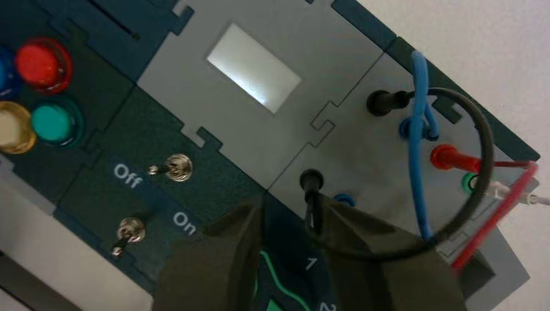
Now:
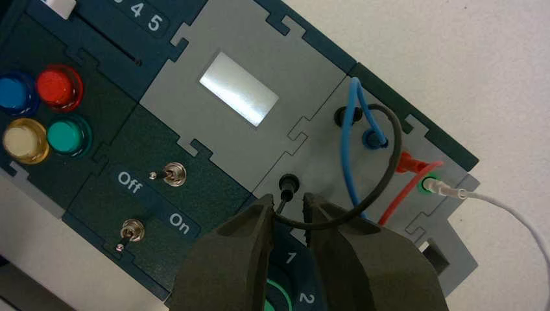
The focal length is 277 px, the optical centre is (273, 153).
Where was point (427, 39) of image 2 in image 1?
[468, 13]
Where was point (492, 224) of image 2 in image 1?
[531, 225]
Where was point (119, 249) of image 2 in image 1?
[115, 252]
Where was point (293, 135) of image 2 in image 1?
[317, 124]
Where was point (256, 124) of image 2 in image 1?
[274, 110]
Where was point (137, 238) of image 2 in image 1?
[137, 238]
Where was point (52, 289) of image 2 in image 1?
[50, 284]
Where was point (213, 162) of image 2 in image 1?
[223, 154]
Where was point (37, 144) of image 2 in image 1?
[22, 132]
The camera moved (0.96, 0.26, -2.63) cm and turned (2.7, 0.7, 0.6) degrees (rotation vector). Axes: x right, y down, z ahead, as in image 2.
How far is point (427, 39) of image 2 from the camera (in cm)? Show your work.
Same point in image 1: (468, 13)
Lens distortion: small
Corrected for the turn = (468, 13) rotated by (-2.7, -0.7, -0.6) degrees = (457, 28)
Disparity in x = 457 - 427 = 30 px
Pixels from centre = 457 - 273 = 184 px
Depth = (focal length × move right - pixels from centre × move ahead) / disparity = (277 × 0.96 - 184 × (-2.63)) / 30 = (265.92 - (-483.92)) / 30 = 749.84 / 30 = 25.0 cm
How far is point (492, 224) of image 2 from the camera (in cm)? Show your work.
Same point in image 1: (531, 225)
Lens distortion: small
Corrected for the turn = (531, 225) rotated by (-2.7, -0.7, -0.6) degrees = (529, 236)
Disparity in x = 529 - 492 = 37 px
Pixels from centre = 529 - 273 = 256 px
Depth = (focal length × move right - pixels from centre × move ahead) / disparity = (277 × 0.96 - 256 × (-2.63)) / 37 = (265.92 - (-673.28)) / 37 = 939.2 / 37 = 25.4 cm
